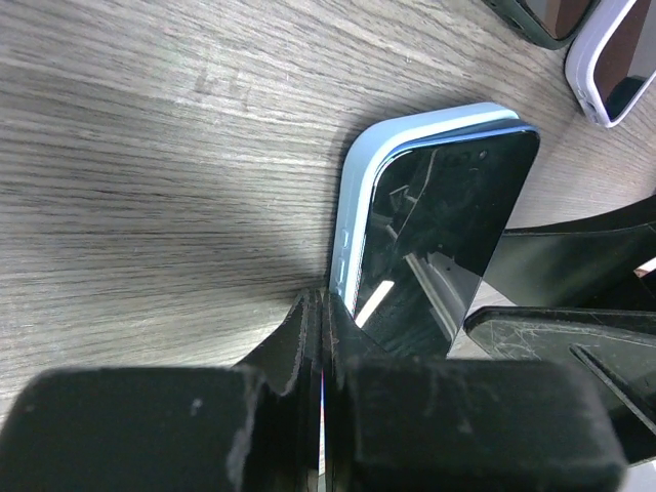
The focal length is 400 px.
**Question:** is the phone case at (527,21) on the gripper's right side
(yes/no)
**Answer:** yes

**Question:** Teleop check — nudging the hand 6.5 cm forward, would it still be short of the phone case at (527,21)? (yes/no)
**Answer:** no

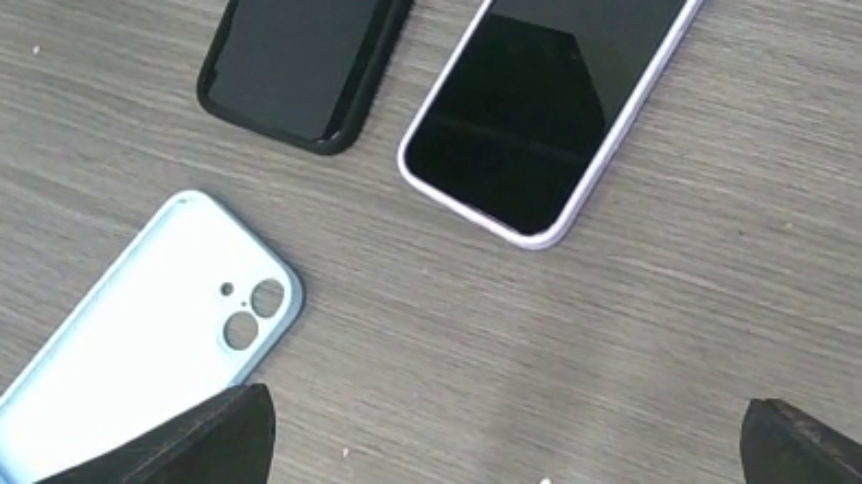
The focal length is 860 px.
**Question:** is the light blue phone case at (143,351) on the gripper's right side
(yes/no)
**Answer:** no

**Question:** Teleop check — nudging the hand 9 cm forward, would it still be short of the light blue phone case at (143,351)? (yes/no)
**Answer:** yes

